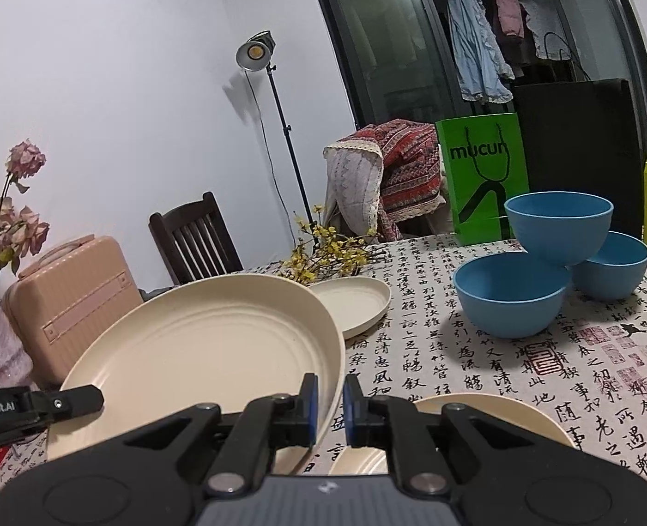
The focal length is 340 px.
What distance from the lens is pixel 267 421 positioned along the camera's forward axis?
0.256ft

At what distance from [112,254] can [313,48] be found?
179.8 centimetres

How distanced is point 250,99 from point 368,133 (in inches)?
42.25

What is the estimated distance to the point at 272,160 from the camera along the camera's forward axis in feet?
6.423

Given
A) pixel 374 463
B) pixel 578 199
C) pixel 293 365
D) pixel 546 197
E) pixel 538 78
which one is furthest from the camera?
pixel 538 78

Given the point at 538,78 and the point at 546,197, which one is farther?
the point at 538,78

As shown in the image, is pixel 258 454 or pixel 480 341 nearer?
pixel 258 454

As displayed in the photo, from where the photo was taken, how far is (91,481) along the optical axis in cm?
4.2

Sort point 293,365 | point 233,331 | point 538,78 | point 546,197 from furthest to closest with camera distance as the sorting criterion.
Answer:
point 538,78 → point 546,197 → point 233,331 → point 293,365

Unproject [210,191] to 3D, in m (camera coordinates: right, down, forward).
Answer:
(-0.513, -0.335, 1.497)

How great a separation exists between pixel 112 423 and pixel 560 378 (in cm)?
40.1

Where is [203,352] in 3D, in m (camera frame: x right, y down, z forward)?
(-0.076, 0.055, 0.203)

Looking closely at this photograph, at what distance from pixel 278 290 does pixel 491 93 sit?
278.3 centimetres

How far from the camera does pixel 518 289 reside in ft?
1.398

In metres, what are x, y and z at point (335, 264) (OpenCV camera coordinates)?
(0.027, 0.003, 0.752)

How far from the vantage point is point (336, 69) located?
75.40 inches

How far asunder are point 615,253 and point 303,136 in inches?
70.62

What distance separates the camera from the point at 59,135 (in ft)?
2.409

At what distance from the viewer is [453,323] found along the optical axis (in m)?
0.444

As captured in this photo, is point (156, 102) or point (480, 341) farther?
point (156, 102)

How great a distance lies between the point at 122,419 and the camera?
169mm

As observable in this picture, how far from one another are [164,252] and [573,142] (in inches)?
47.67

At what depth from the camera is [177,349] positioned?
208 millimetres
